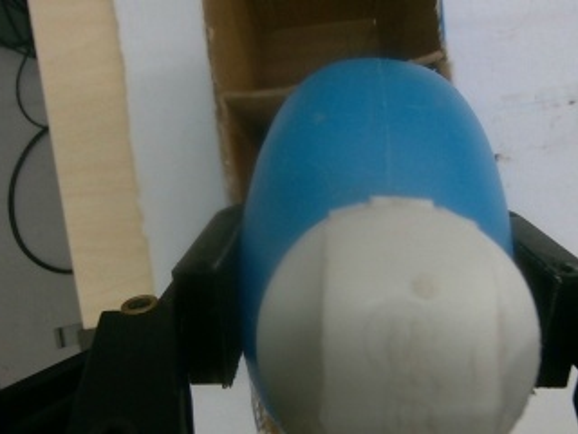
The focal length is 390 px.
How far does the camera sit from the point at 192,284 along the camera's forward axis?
0.075m

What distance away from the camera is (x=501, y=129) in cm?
30.8

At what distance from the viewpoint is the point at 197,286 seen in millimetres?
75

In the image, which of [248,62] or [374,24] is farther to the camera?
[374,24]

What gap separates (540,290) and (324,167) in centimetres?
4.9

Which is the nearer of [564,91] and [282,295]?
[282,295]

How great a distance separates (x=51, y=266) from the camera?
1.135m

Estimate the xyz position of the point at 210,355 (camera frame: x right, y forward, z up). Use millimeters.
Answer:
(-15, 79, -27)

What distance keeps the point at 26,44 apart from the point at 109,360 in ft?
4.410

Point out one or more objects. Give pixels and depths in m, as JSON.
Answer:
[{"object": "white cap", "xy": [398, 320], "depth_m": 0.053}]

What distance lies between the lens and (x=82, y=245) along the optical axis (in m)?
0.382

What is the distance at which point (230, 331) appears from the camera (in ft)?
0.265

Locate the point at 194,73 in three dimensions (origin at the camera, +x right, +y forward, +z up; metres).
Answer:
(-0.080, 0.343, 0.123)

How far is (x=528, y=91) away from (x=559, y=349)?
11.90 inches

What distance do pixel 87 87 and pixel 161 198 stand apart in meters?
0.123

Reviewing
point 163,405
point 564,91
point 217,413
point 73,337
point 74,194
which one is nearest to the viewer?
point 163,405

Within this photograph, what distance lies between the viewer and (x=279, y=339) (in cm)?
6.0

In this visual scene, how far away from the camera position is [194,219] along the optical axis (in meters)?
0.347
